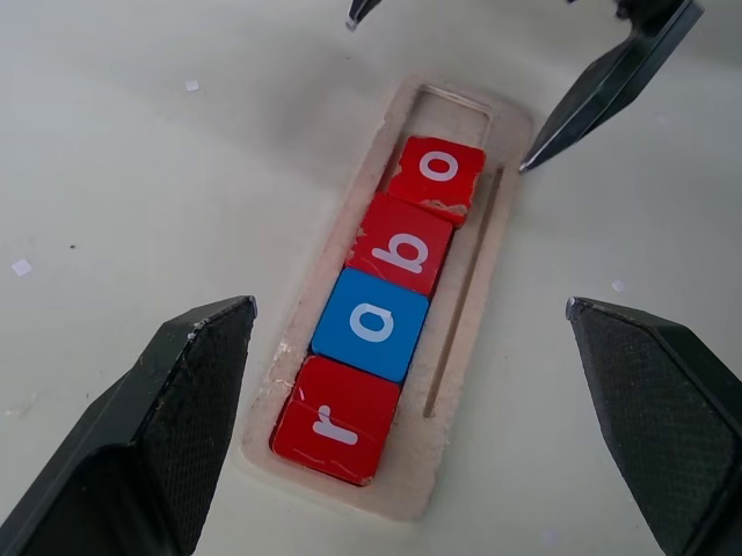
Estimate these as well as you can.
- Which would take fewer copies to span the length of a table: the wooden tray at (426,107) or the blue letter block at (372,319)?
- the wooden tray
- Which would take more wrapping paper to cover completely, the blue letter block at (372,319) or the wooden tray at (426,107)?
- the wooden tray
